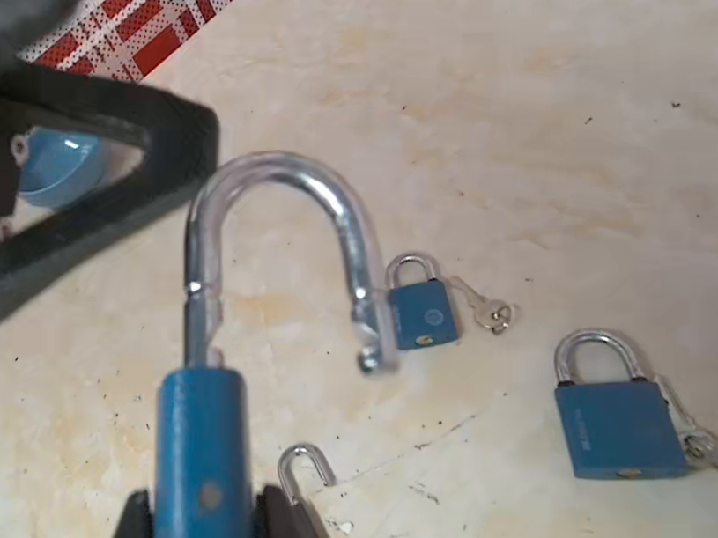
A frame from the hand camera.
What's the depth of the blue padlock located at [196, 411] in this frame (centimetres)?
8

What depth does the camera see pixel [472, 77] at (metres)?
0.51

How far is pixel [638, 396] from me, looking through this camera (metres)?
0.34

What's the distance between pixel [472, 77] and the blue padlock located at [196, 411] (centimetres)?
47

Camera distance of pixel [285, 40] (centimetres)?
61

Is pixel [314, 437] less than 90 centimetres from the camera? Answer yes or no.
yes

